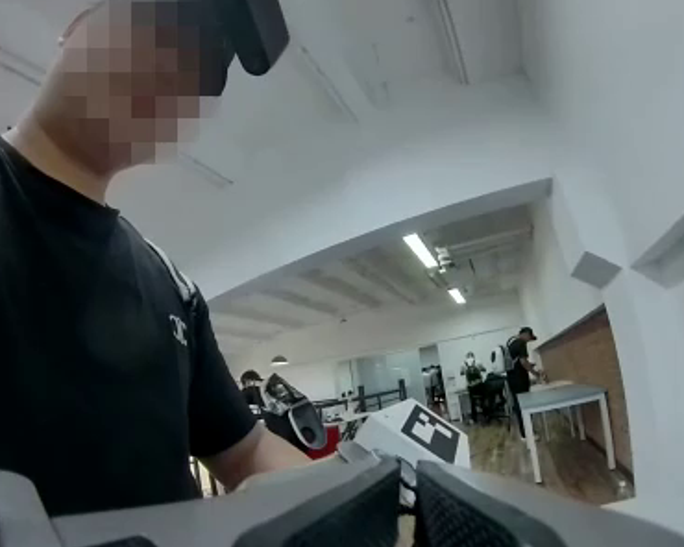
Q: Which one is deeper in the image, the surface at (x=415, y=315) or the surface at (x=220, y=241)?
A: The surface at (x=415, y=315) is more distant.
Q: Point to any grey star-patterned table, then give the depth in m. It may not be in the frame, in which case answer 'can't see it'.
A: can't see it
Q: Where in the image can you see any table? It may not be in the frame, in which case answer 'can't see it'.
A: (x=570, y=398)
